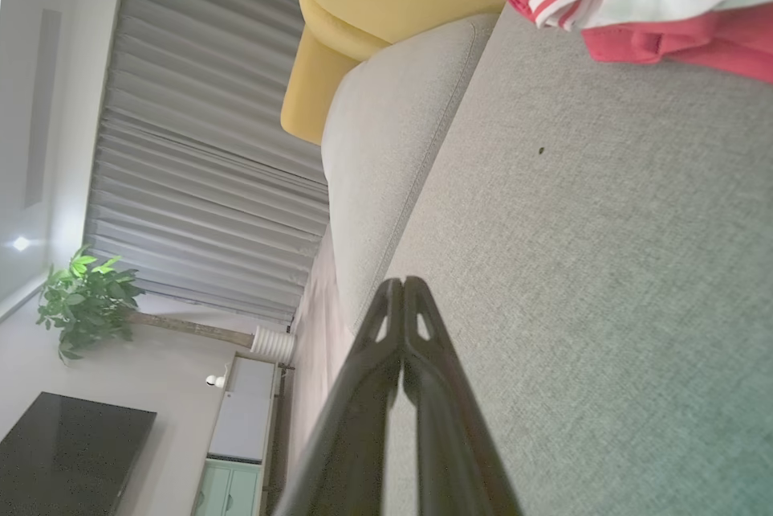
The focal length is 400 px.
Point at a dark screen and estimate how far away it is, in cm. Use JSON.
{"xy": [54, 452], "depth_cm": 214.3}
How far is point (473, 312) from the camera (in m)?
0.228
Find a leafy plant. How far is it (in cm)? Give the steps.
Position in the image: (84, 306)
Endpoints: (75, 358), (100, 263)
Apparent size = sqrt((100 - 75)^2 + (358 - 263)^2) = 98 px
Physical size: about 72.5 cm
Depth = focal length * physical size / apparent size = 400 * 72.5 / 98 = 295.9 cm
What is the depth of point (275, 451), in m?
2.839
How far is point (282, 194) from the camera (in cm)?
365.9
